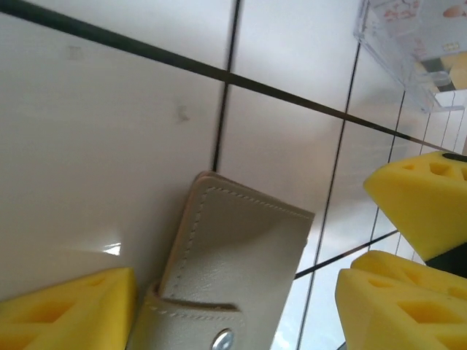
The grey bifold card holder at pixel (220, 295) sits 0.9 centimeters from the gripper's fingertips.
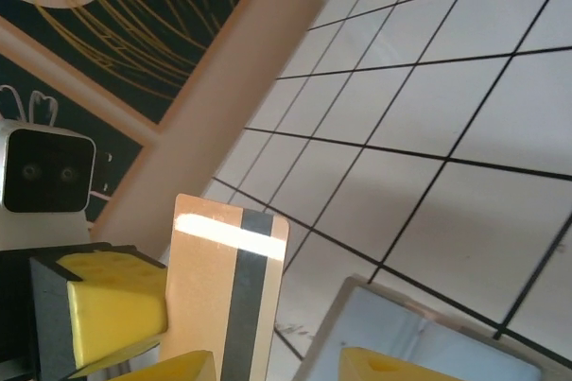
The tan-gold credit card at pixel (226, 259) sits 4.6 centimeters from the gripper's fingertips.
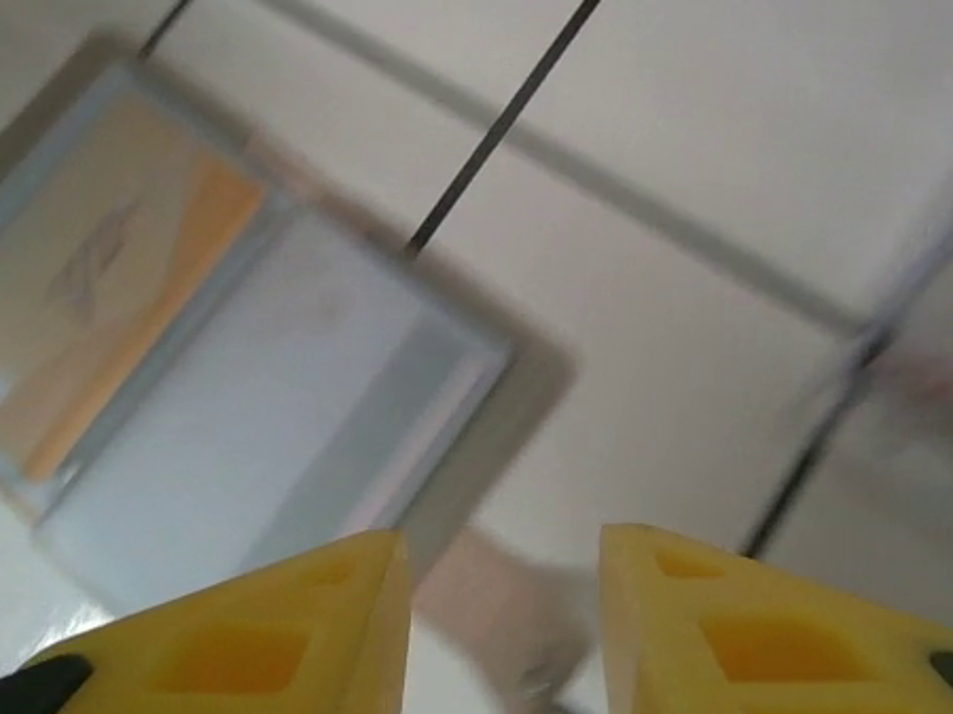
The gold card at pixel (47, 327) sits 15.4 centimeters from the gripper's fingertips.
